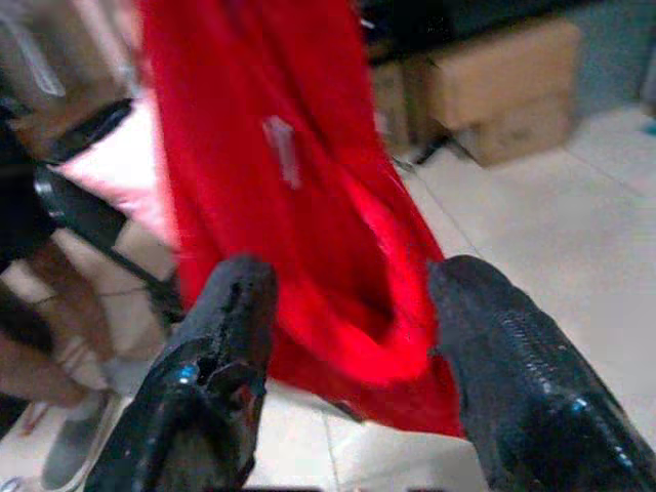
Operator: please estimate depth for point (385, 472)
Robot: The distance from the camera to point (385, 472) is 83.6 centimeters.
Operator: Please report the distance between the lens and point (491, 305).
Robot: The z-distance from the camera to point (491, 305) is 7.3 centimeters.
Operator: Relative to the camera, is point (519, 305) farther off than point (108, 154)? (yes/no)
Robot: no
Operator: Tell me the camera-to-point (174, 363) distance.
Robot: The range from the camera to point (174, 363) is 6.2 centimeters.
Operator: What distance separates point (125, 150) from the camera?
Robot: The distance between the lens and point (125, 150) is 72.3 centimeters.
